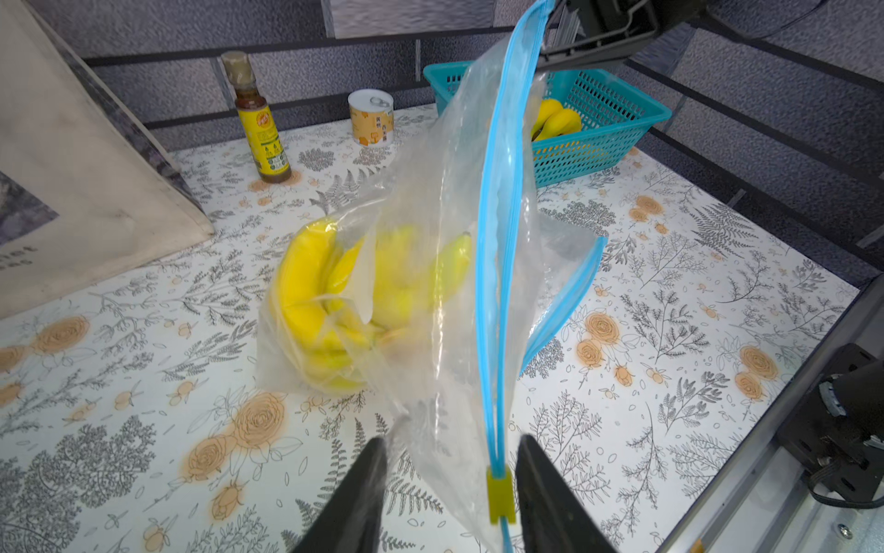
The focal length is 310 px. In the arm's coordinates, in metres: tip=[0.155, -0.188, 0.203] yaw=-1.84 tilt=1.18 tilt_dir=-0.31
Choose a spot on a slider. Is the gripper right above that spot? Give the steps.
Slider: at (502, 495)
Going straight down, the gripper lands at: (422, 515)
Error right in the picture ≈ 0.014 m
Error up in the picture ≈ -0.012 m (measured in the arm's xy plane; from this camera angle, the point appears above the landing spot)
Picture right, in the arm's axes = (cos(yaw), sin(yaw)) = (cos(-1.84), sin(-1.84)) = (-0.266, -0.964)
Picture up, in the arm's axes = (-sin(yaw), cos(yaw)) = (0.964, -0.266)
Move = error right × picture right + error up × picture up = 0.014 × (-0.266, -0.964) + (-0.012) × (0.964, -0.266) = (-0.015, -0.010) m
Goal = tip + move = (0.155, -0.188) + (-0.015, -0.010) = (0.140, -0.198) m
Distance to move = √((-0.015)² + (-0.010)²) = 0.018 m
Lined up (within 0.02 m)? 0.018 < 0.02, so yes
